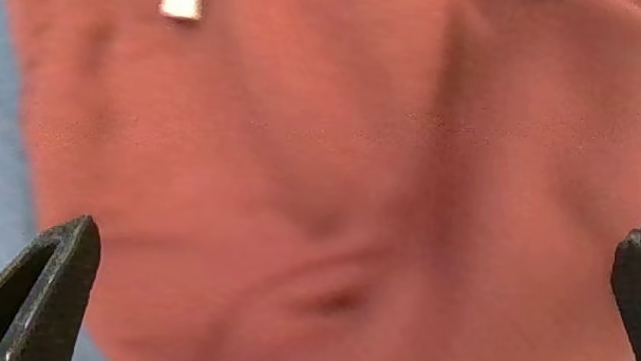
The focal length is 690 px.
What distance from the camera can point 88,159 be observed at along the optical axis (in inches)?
8.39

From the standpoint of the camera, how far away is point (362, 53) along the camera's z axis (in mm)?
221

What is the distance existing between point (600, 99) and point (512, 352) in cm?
8.7

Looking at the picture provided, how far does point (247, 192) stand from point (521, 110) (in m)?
0.089

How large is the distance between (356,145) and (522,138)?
51 mm

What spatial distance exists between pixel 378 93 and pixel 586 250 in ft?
0.262

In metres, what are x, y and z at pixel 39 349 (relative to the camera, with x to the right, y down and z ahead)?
(-0.040, 0.024, 0.094)

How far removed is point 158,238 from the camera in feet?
0.685

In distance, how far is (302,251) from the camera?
20.9cm

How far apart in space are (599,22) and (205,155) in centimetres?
13.4

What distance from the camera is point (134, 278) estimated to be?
206mm

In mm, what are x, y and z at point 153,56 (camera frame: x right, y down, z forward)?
(-50, -37, 214)

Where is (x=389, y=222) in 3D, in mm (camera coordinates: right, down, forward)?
(21, 13, 212)

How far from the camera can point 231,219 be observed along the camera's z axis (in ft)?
0.693

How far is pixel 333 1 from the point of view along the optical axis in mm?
222

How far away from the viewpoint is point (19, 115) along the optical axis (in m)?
0.220

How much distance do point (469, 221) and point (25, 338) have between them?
0.145 m

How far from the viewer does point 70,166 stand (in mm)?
212
